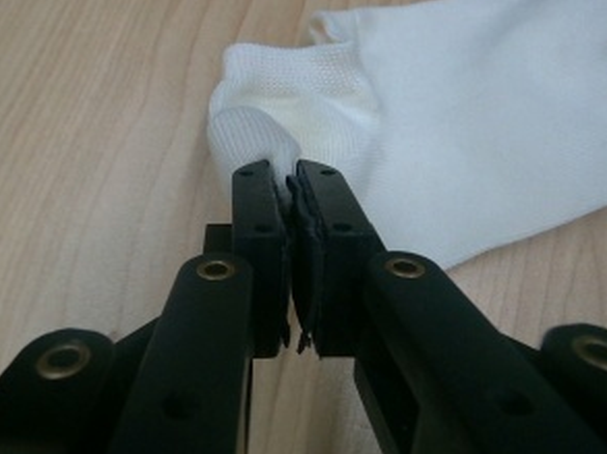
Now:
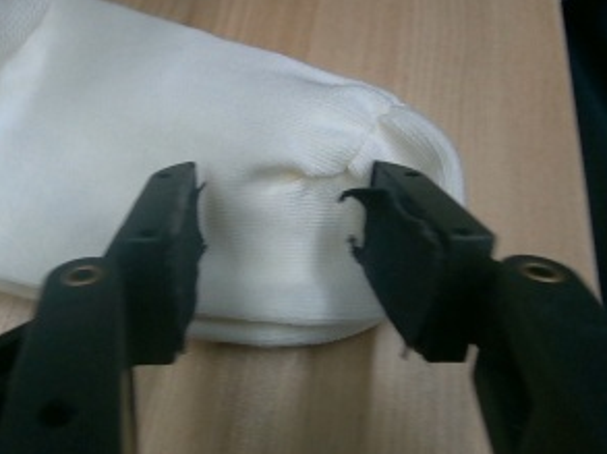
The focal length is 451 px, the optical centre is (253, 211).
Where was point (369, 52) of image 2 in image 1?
out of view
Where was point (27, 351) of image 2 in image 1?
on the gripper
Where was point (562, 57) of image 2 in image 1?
out of view
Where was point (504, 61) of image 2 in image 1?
out of view
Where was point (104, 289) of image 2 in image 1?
on the gripper
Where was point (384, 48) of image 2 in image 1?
out of view
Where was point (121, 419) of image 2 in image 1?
on the gripper
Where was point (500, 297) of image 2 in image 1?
on the gripper
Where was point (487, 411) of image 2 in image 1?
on the gripper
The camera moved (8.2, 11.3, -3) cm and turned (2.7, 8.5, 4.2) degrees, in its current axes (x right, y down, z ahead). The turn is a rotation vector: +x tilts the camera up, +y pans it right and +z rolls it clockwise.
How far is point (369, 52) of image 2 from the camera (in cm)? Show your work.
Match in image 1: out of view, so can't triangulate
Depth by eye ≈ 14.1 cm
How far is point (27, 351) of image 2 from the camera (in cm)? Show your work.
Match in image 1: it moves with the camera, so can't triangulate
Depth by eye ≈ 5.4 cm
